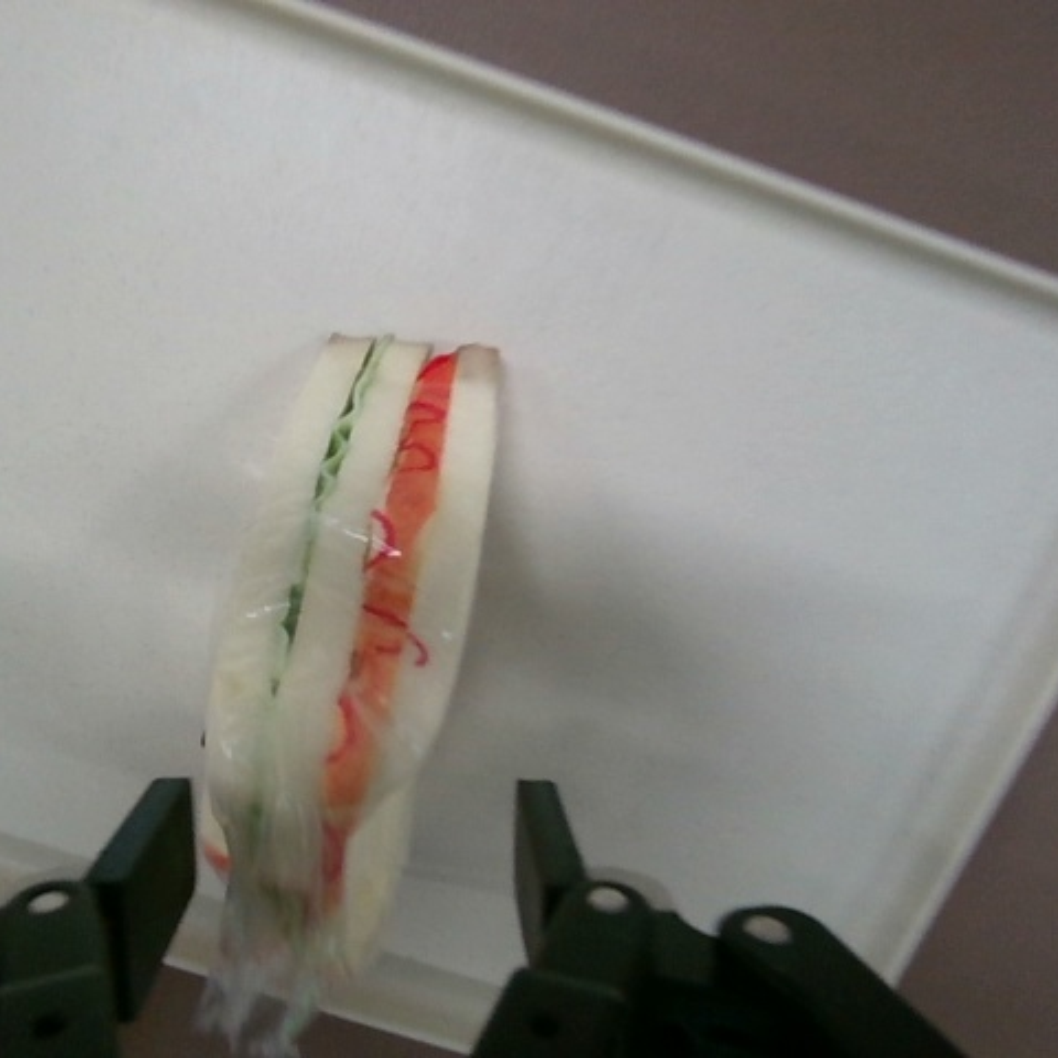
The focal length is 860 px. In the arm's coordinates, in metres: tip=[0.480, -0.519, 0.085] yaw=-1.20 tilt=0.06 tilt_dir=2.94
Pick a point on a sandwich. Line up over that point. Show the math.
Sandwich: pixel (362, 598)
Going straight down, the gripper lands at: (359, 814)
Error right in the picture ≈ 0.000 m
Error up in the picture ≈ 0.039 m
Picture right, in the arm's axes = (cos(yaw), sin(yaw)) = (cos(-1.20), sin(-1.20)) = (0.362, -0.932)
Picture up, in the arm's axes = (-sin(yaw), cos(yaw)) = (0.932, 0.362)
Move = error right × picture right + error up × picture up = 0.000 × (0.362, -0.932) + 0.039 × (0.932, 0.362) = (0.036, 0.014) m
New position = tip + move = (0.480, -0.519) + (0.036, 0.014) = (0.516, -0.505) m
Length of the move = √(0.036² + 0.014²) = 0.039 m
Lined up before moving (within 0.02 m)? 0.039 ≥ 0.02, so no
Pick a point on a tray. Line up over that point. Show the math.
Tray: pixel (814, 488)
Going straight down, the gripper lands at: (359, 814)
Error right in the picture ≈ 0.116 m
Error up in the picture ≈ 0.049 m
Picture right, in the arm's axes = (cos(yaw), sin(yaw)) = (cos(-1.20), sin(-1.20)) = (0.362, -0.932)
Picture up, in the arm's axes = (-sin(yaw), cos(yaw)) = (0.932, 0.362)
Move = error right × picture right + error up × picture up = 0.116 × (0.362, -0.932) + 0.049 × (0.932, 0.362) = (0.088, -0.090) m
New position = tip + move = (0.480, -0.519) + (0.088, -0.090) = (0.568, -0.609) m
Length of the move = √(0.088² + (-0.090)²) = 0.126 m
Lined up before moving (within 0.02 m)? 0.126 ≥ 0.02, so no
